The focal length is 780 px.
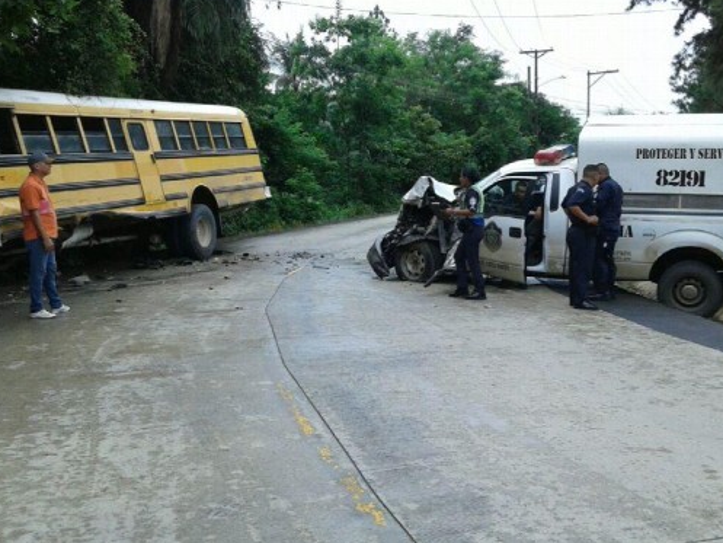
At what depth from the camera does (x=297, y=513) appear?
3.94 m

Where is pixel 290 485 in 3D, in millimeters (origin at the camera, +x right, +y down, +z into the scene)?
(-392, 1176, 4277)

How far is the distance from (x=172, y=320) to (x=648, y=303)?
6117 mm

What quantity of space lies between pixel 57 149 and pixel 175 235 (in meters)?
3.58

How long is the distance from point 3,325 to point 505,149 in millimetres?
39785

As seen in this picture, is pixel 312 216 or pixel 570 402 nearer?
pixel 570 402

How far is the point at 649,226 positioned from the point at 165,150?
27.6 feet

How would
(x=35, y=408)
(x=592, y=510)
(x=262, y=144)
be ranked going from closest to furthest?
1. (x=592, y=510)
2. (x=35, y=408)
3. (x=262, y=144)

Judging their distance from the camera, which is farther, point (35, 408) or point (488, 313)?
point (488, 313)

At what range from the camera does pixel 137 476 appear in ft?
14.4

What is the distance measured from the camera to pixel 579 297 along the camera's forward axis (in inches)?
386

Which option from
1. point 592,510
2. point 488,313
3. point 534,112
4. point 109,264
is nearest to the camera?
point 592,510

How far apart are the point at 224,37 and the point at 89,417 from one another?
1583 cm

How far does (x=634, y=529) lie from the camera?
3.76 m

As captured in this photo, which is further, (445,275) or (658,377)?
(445,275)

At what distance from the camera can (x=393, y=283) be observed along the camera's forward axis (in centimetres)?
1193

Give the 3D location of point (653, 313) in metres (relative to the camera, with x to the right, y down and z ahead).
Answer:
(3.55, 0.51, 9.61)

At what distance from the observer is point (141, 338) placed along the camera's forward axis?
8.00 meters

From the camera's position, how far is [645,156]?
401 inches

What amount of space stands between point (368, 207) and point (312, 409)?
3013 centimetres

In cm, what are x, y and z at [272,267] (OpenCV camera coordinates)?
(-161, -8, 1405)

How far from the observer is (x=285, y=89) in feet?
117

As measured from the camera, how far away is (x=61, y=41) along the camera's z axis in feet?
41.7
